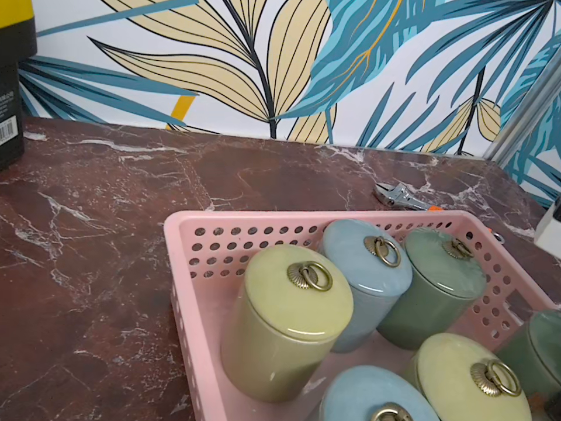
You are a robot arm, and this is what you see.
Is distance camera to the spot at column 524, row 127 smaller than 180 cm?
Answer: yes
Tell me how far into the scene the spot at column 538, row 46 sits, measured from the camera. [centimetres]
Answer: around 73.8 cm
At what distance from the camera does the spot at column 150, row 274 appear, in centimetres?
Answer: around 34.7 cm
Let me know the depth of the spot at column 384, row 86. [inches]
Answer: around 26.1 in
